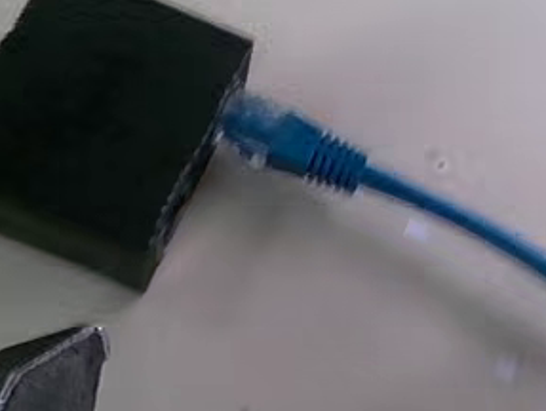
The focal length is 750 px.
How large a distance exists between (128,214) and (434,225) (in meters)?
0.068

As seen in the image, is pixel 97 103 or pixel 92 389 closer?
pixel 92 389

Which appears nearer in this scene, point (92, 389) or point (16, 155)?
point (92, 389)

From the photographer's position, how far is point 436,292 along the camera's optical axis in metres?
0.159

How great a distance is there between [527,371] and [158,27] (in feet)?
0.343

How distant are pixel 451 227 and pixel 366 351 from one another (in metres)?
0.036

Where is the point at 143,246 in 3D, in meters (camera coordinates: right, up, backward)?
(-0.023, -0.008, -0.137)

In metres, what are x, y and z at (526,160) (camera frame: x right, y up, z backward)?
(0.060, 0.010, -0.179)

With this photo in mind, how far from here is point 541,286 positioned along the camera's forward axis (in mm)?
164

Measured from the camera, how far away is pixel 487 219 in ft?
0.553

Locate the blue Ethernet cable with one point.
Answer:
(455, 221)

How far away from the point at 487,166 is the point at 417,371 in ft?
0.177

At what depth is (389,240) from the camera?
6.40 inches

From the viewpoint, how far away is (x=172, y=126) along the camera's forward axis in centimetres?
15.0

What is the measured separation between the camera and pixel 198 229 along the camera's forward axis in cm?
15.8

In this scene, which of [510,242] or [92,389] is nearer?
[92,389]

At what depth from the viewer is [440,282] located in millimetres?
160

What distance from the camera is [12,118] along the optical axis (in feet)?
0.473
